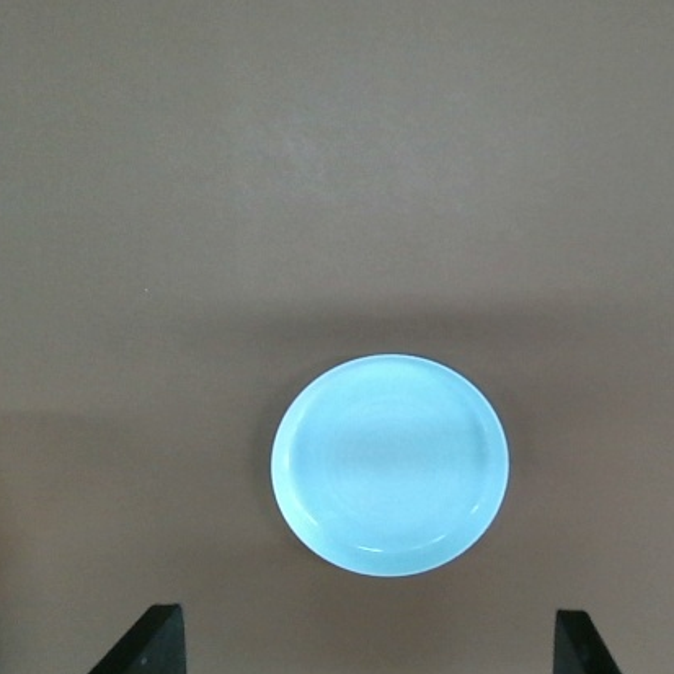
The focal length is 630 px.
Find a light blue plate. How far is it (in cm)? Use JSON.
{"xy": [389, 456], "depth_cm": 50.6}
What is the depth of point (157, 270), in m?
0.463
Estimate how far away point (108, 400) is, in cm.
48.4
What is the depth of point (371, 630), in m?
0.547
